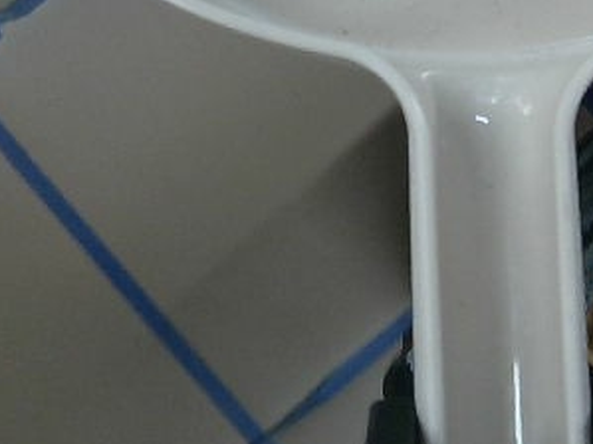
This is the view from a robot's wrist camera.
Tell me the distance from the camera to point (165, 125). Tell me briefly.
About 449 mm from the camera.
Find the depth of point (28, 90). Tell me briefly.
Close to 456 mm.
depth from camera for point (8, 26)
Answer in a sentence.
It's about 453 mm away.
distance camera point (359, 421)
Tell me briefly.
457 mm.
